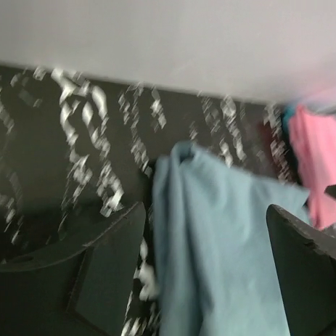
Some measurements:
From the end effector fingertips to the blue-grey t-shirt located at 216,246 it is 10 cm.
